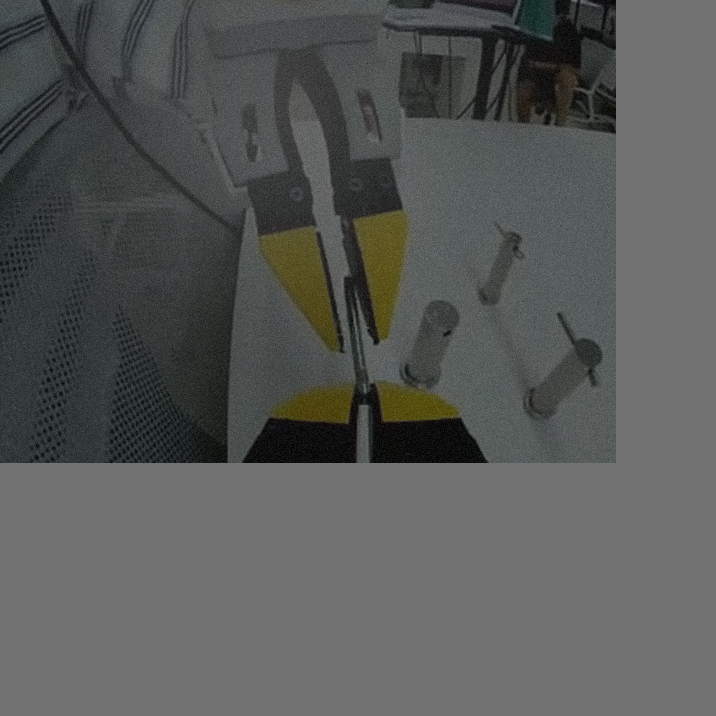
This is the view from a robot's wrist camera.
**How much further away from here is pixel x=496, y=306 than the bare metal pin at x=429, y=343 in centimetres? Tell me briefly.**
Around 6.9 cm deeper.

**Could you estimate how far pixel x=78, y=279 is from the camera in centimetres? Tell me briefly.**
Maybe 17.8 cm.

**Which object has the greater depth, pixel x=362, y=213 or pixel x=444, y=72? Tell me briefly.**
Pixel x=444, y=72.

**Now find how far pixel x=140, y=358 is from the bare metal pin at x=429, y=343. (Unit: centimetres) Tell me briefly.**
approx 17.5 cm

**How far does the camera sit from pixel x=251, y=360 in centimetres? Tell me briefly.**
Approximately 22.4 cm.

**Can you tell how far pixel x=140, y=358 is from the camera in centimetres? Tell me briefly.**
About 19.5 cm.

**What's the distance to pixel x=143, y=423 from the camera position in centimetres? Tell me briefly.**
Depth: 17.1 cm.

